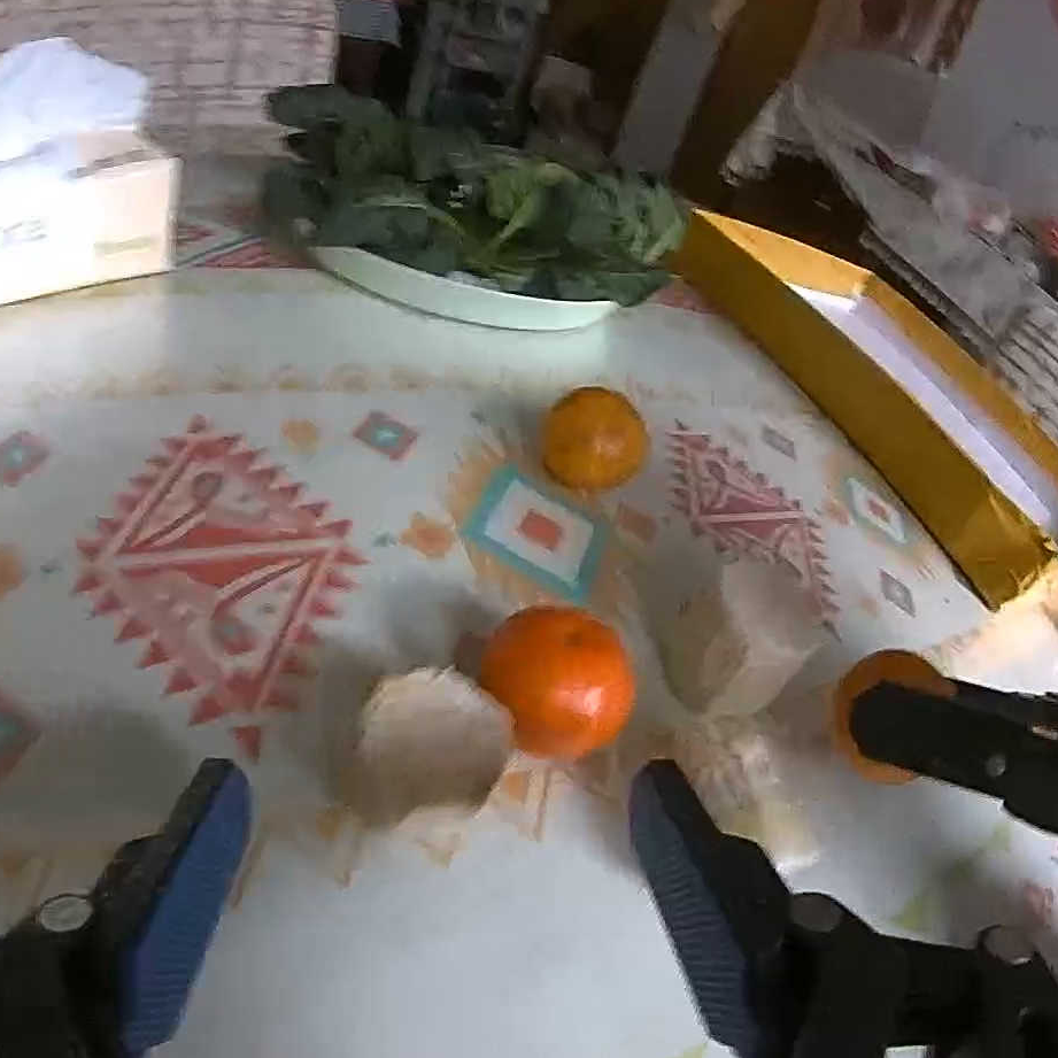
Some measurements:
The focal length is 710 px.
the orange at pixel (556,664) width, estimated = 2.7 cm.
